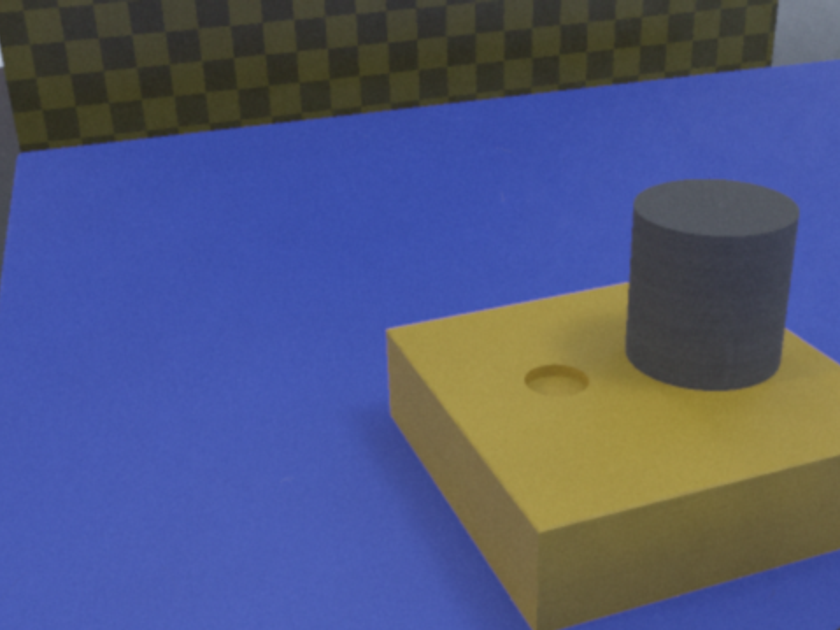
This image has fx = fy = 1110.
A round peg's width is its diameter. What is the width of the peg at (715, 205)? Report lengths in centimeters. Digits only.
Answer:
4
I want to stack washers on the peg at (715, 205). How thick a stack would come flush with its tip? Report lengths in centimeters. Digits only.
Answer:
4
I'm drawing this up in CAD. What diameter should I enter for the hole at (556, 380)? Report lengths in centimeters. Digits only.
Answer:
2
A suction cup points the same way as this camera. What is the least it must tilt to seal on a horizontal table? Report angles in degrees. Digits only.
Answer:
64
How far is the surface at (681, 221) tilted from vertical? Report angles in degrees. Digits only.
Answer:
89
